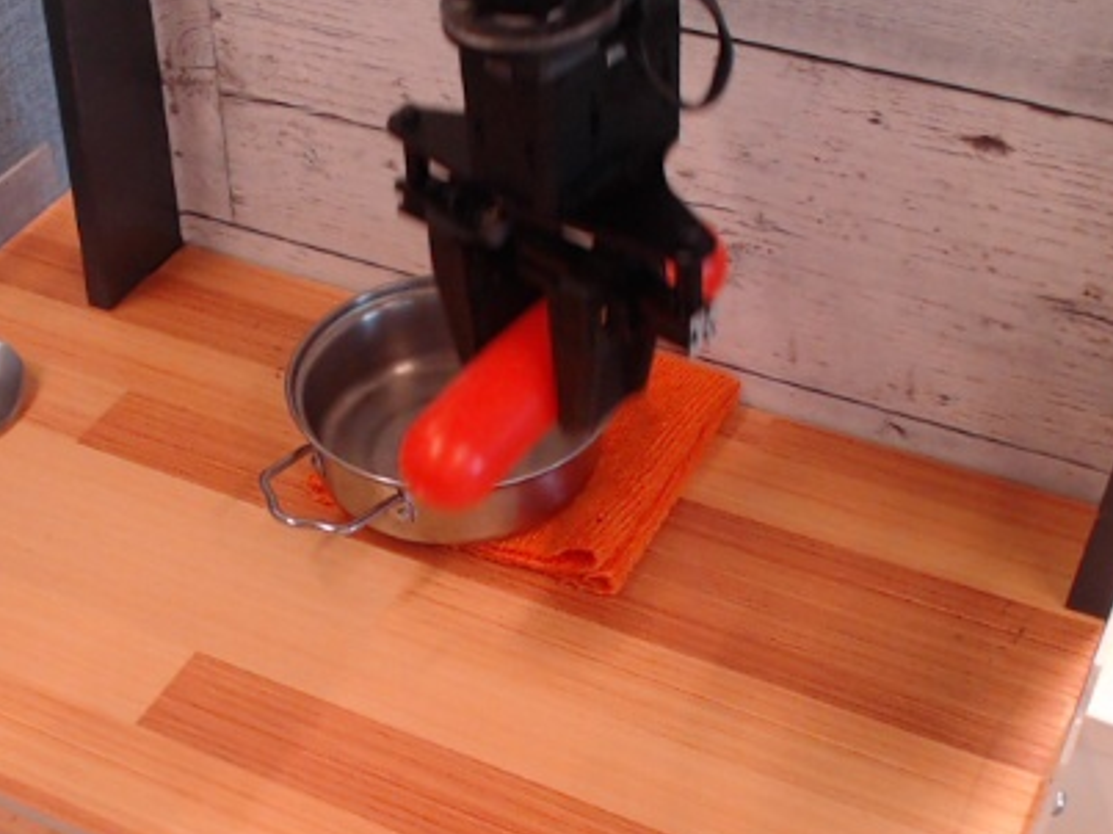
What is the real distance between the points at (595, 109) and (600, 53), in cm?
1.3
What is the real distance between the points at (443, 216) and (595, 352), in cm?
5.5
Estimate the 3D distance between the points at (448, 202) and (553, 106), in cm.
5.8
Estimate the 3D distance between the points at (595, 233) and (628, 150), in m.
0.027
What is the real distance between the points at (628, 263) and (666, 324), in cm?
1.7
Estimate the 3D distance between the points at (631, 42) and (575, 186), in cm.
3.4
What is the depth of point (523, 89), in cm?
37.0
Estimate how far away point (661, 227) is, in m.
0.380
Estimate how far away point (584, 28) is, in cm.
35.6
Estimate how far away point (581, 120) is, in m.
0.378
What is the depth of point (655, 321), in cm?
39.0
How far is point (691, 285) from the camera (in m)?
0.380
